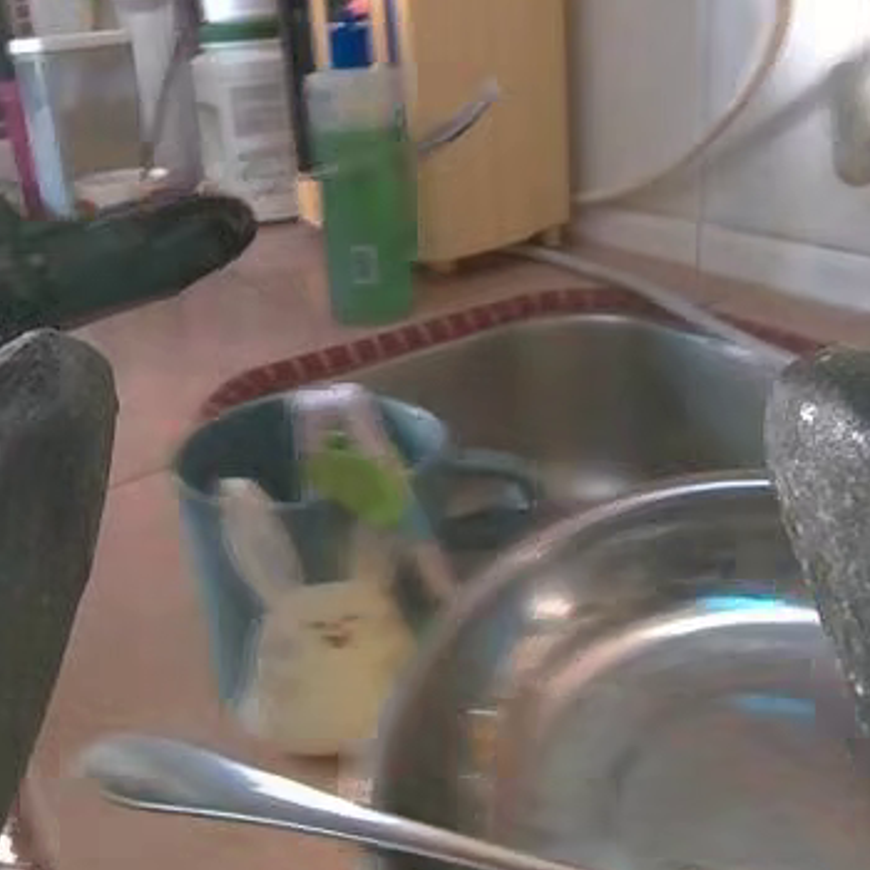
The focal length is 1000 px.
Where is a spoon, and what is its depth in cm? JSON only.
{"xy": [142, 774], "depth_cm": 20.6}
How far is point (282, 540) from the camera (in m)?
0.271
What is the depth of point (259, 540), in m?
0.272
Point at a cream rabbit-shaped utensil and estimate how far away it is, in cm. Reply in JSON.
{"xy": [336, 645], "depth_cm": 28.3}
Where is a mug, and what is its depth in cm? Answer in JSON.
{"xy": [247, 441], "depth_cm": 33.4}
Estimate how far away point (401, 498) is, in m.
0.257
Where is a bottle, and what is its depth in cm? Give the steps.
Position in the image: (354, 105)
Opposite edges: (351, 70), (381, 322)
Size in the image = sqrt((381 - 351)^2 + (322 - 70)^2) = 254 px
Real size: about 17.2 cm
Depth = focal length * real size / size in the image = 1000 * 17.2 / 254 = 67.7 cm
